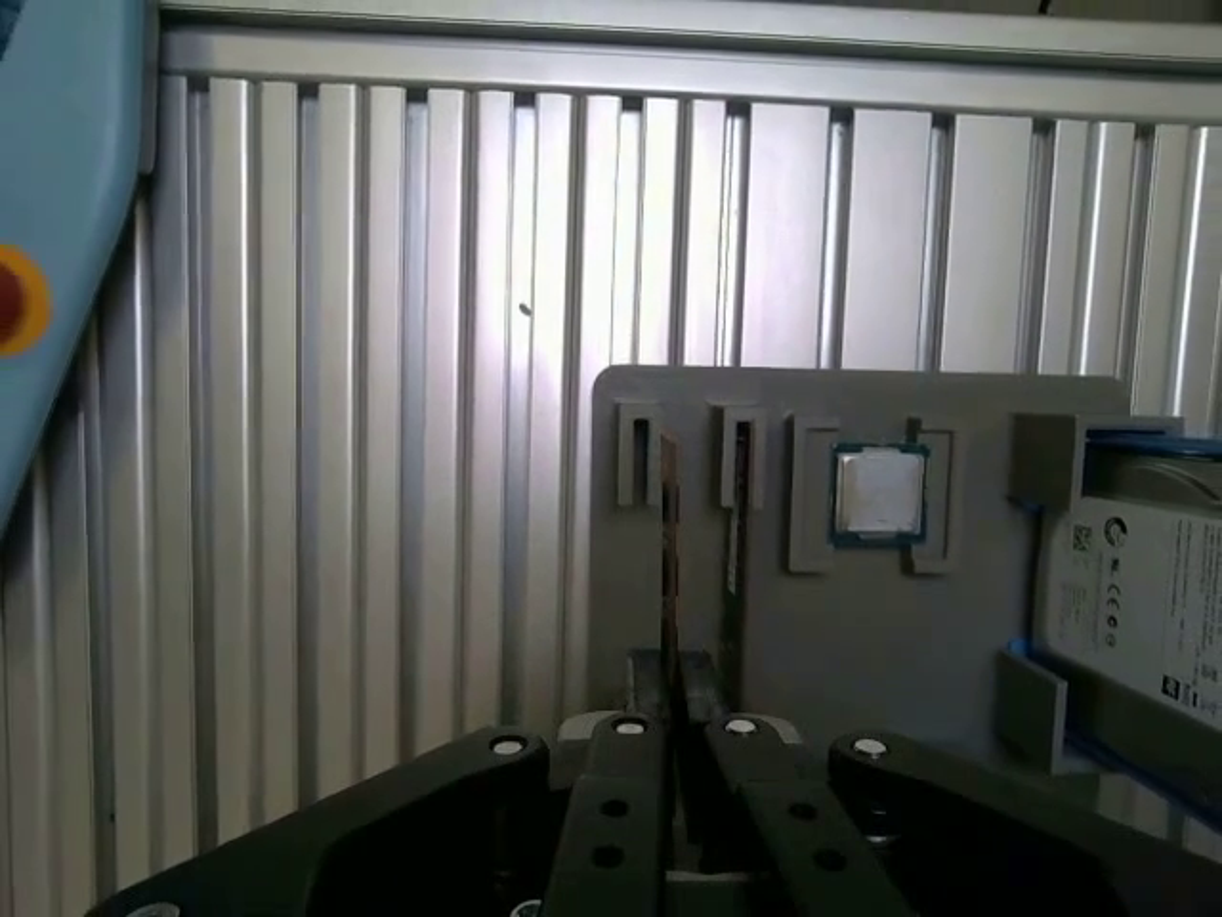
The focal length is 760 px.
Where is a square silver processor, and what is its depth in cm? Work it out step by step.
Location: (881, 482)
Opposite edges: (878, 536), (881, 448)
Apparent size = sqrt((881 - 878)**2 + (536 - 448)**2) = 88 px
Real size ~ 3.2 cm
Distance from the camera = focal length * real size / apparent size = 760 * 3.2 / 88 = 27.6 cm
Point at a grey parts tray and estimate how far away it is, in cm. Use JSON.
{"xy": [863, 635], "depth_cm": 29.1}
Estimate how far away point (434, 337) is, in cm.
28.4
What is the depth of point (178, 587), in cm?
28.8
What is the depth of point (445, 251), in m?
0.281
